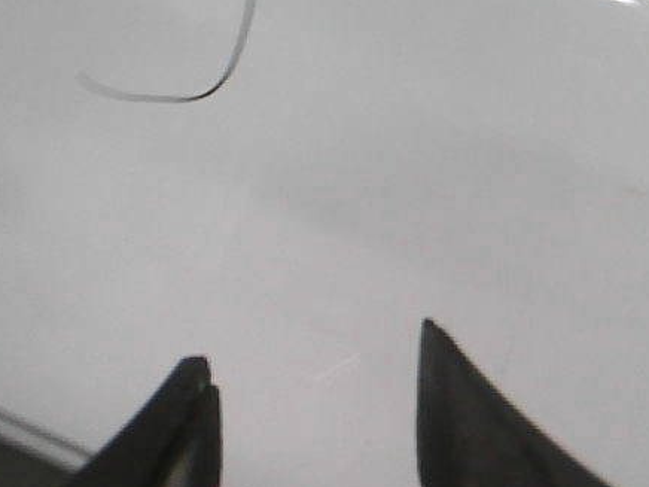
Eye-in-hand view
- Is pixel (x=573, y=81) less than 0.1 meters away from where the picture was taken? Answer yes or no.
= no
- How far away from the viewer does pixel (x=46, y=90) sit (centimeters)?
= 37.6
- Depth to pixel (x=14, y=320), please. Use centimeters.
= 42.9
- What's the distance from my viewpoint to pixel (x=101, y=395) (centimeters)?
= 43.0
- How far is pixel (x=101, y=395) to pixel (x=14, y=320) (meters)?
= 0.067
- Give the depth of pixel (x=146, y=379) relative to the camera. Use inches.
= 16.4
